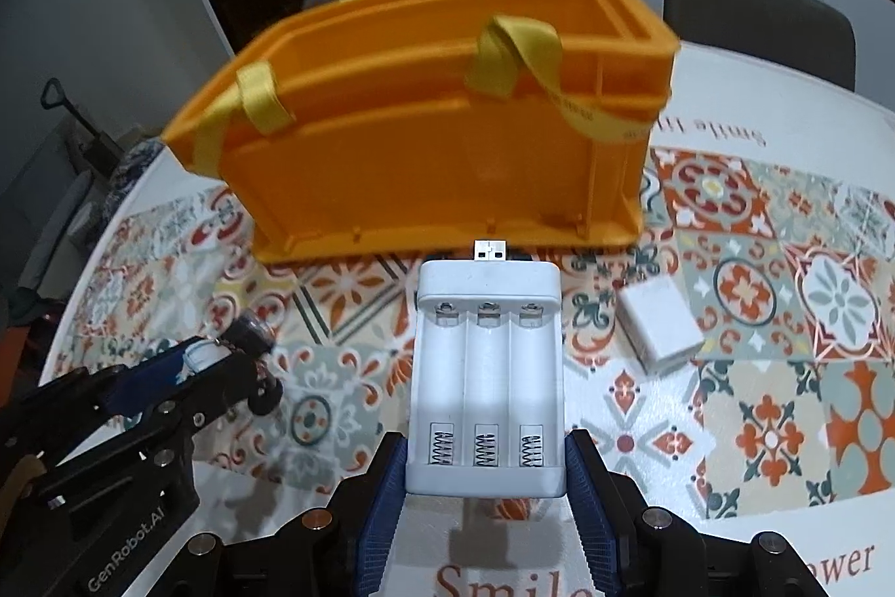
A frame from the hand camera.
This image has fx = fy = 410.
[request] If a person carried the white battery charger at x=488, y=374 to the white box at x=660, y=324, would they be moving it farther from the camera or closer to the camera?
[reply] Farther
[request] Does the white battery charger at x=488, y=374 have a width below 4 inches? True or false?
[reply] True
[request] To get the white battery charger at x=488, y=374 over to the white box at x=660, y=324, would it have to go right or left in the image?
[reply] Right
